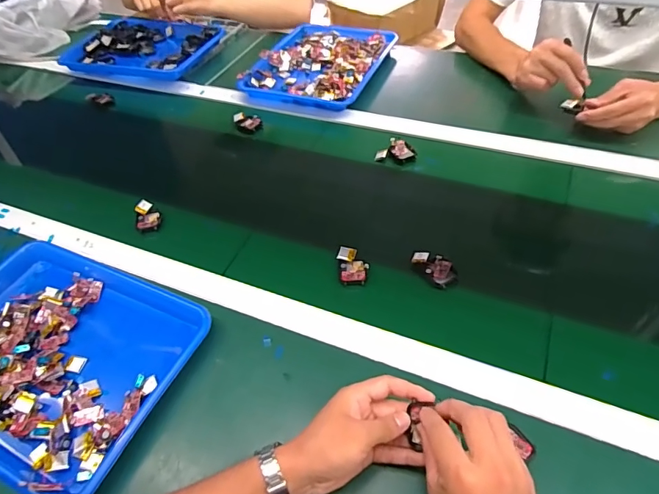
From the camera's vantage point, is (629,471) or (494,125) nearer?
(629,471)

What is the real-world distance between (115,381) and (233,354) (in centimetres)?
13.6

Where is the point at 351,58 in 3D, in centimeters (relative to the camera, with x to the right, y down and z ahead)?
(4.1, -37.7, 90.7)

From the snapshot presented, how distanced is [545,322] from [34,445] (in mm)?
575

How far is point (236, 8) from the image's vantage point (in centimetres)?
102.5

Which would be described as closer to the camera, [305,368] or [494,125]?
[305,368]

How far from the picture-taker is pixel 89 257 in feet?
2.00

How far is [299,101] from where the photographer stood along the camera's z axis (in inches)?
33.00

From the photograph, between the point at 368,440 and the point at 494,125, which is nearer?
the point at 368,440

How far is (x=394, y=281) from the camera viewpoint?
56.3cm

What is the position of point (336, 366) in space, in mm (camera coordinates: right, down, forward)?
(6, 137, 494)

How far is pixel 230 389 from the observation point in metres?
0.48

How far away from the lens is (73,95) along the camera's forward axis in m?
1.21

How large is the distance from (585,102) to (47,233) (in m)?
0.86

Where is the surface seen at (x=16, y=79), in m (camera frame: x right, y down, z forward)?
(-0.767, -0.408, 1.051)

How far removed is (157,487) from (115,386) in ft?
0.41

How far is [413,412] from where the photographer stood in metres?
0.40

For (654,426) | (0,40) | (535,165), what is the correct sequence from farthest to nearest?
(0,40), (535,165), (654,426)

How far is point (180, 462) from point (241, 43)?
95.0 cm

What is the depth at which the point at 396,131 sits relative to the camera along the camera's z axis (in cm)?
78.3

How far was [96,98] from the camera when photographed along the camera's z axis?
0.89 metres

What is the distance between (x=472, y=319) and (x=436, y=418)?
0.20 metres

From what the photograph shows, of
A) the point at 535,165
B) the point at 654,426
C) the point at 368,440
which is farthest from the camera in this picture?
the point at 535,165
